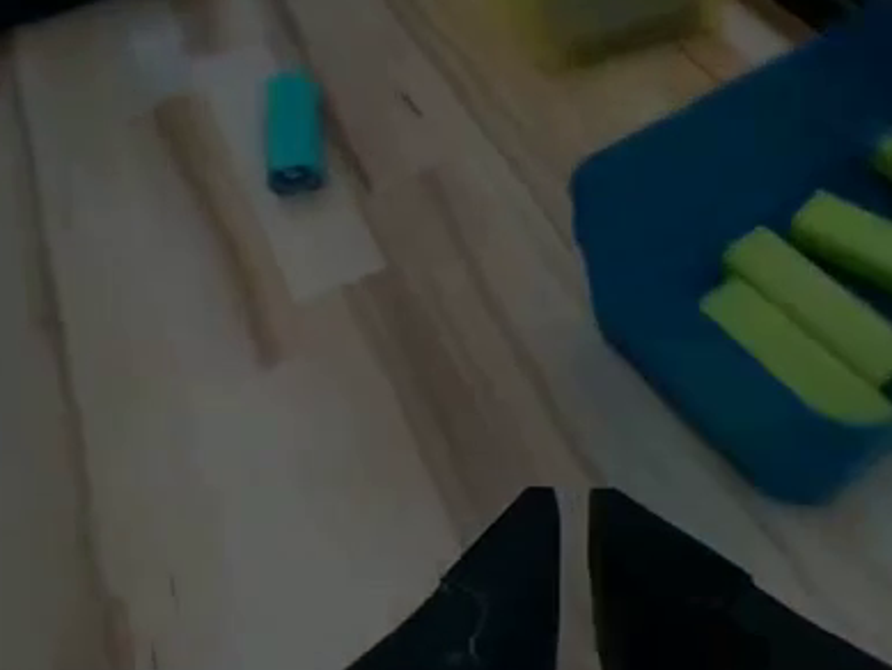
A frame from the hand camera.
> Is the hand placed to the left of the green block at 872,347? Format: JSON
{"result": true}
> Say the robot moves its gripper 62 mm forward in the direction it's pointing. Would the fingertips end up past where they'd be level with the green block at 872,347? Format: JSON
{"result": false}
